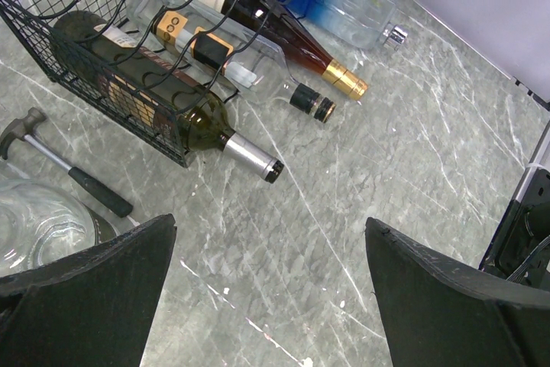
- Suppose the slender amber wine bottle @ (205, 131) is slid to the right in the camera's view while the gripper stays still. Relative to the gripper, is the slender amber wine bottle @ (205, 131) moving toward it or away from it?
= toward it
- To line the slender amber wine bottle @ (205, 131) up vertically with the hammer @ (19, 130) in the picture, must the slender amber wine bottle @ (205, 131) slide to the right?
= no
- Would the centre of the photo get closer to the hammer @ (19, 130) if the hammer @ (19, 130) were nudged slightly rightward?
= yes
